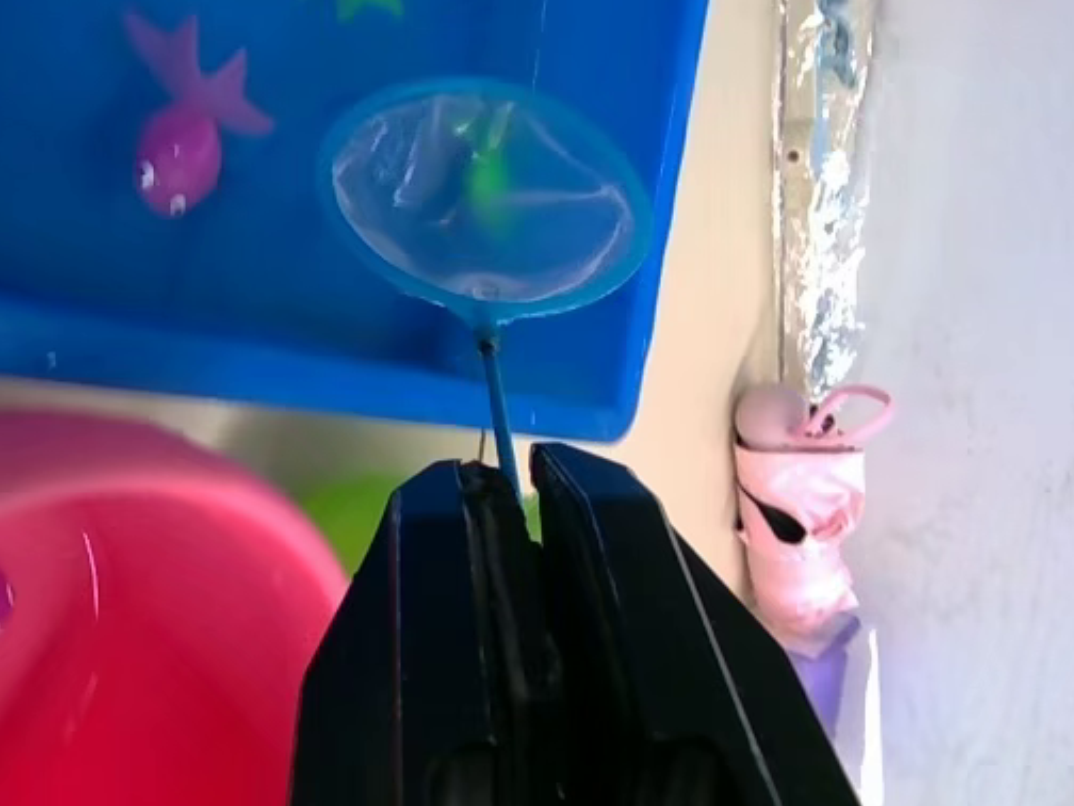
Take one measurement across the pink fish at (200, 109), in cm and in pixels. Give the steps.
Physical size ≈ 3.7 cm
Edge pixels: (194, 17), (206, 192)
Size in the image = sqrt((206 - 194)^2 + (192 - 17)^2) = 175 px
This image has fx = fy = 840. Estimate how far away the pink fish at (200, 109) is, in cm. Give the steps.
Depth = focal length * physical size / size in the image = 840 * 3.7 / 175 = 17.8 cm
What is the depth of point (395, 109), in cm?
19.1
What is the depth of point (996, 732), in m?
0.520
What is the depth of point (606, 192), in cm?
18.8
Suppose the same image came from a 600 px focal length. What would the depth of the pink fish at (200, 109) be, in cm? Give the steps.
Depth = focal length * physical size / size in the image = 600 * 3.7 / 175 = 12.7 cm
